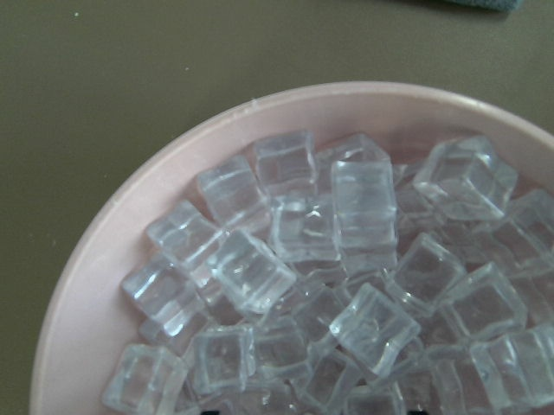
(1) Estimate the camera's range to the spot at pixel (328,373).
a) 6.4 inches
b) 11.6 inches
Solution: a) 6.4 inches
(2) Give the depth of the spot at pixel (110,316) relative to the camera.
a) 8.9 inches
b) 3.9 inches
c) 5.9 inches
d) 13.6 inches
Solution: c) 5.9 inches
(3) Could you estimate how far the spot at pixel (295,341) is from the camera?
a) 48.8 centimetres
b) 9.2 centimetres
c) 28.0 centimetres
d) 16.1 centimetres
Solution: d) 16.1 centimetres
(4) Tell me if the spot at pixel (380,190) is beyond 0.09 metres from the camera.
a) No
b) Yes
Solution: b) Yes
